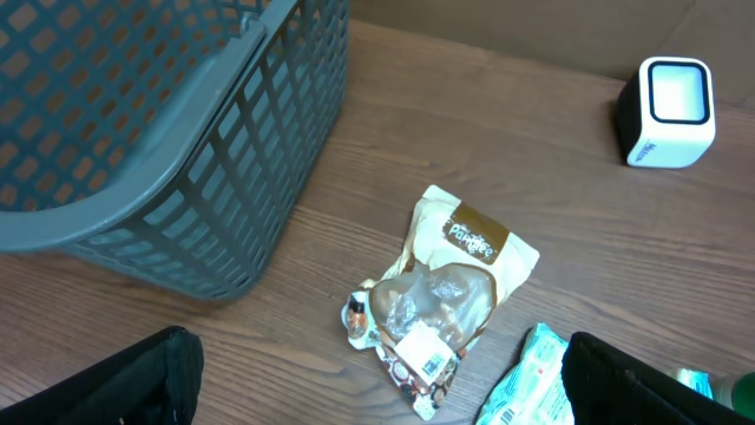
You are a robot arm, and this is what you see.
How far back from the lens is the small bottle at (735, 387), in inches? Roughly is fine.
About 13in.

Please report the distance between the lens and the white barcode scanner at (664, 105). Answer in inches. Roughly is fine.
About 19in.

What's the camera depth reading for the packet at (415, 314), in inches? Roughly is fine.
About 15in.

